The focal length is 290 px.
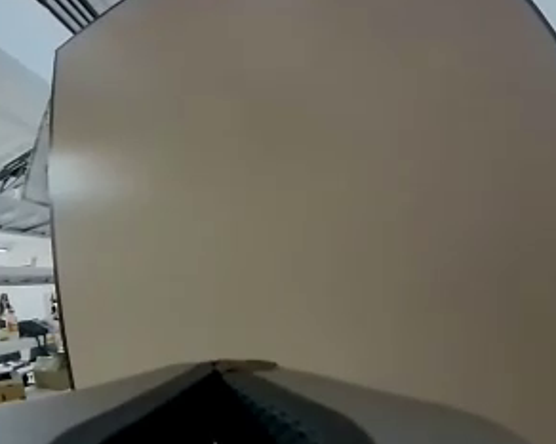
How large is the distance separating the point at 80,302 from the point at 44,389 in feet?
6.256

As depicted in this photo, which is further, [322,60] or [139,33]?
[139,33]

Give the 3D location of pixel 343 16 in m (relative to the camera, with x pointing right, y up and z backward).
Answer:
(0.102, 0.283, -0.357)

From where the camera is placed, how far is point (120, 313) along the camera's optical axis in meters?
0.385

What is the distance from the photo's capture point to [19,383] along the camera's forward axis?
99.5 cm

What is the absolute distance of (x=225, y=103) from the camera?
1.256 feet

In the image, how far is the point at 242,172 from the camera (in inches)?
14.36

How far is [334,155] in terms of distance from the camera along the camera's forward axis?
341 mm

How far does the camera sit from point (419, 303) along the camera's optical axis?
302 millimetres

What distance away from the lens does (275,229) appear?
347mm

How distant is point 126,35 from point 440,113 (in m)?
0.557

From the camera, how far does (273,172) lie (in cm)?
35.6

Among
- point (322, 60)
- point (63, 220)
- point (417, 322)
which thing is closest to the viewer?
point (417, 322)

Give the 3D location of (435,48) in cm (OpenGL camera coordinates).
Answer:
(20.7, 21.5, -32.5)

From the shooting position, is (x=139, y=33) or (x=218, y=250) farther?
(x=139, y=33)

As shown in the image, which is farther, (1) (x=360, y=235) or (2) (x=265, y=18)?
(2) (x=265, y=18)

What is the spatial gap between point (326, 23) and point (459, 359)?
0.444m

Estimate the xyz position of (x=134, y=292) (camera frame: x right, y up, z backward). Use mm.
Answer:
(-208, -106, -383)

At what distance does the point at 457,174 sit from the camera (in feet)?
1.008

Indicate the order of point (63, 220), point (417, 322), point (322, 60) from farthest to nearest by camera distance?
point (63, 220) → point (322, 60) → point (417, 322)

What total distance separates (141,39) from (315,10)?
31.8 cm

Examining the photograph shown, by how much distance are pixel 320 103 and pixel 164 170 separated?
0.235 m

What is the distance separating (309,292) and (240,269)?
8.7cm
